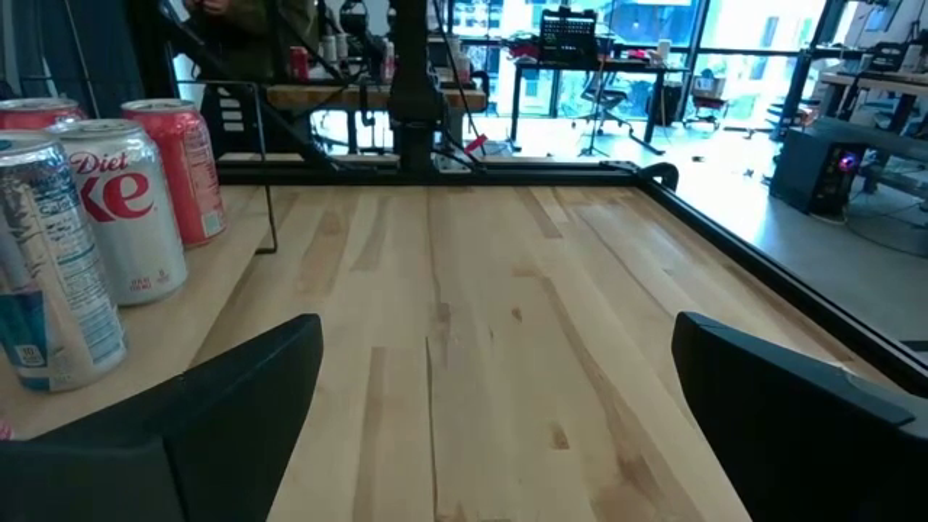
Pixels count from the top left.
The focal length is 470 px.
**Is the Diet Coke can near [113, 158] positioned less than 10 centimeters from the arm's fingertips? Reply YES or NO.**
NO

